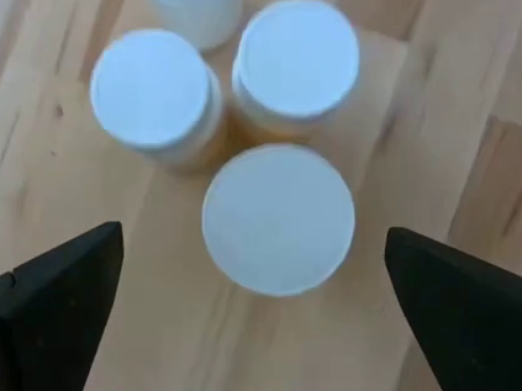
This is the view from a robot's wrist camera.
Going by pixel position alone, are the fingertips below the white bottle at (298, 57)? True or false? true
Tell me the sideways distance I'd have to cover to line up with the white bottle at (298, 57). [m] 0.011 m to the right
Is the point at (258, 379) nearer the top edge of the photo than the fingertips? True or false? false
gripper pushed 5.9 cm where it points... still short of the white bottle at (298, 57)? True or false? false
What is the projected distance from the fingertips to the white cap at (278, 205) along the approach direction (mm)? ~11 mm
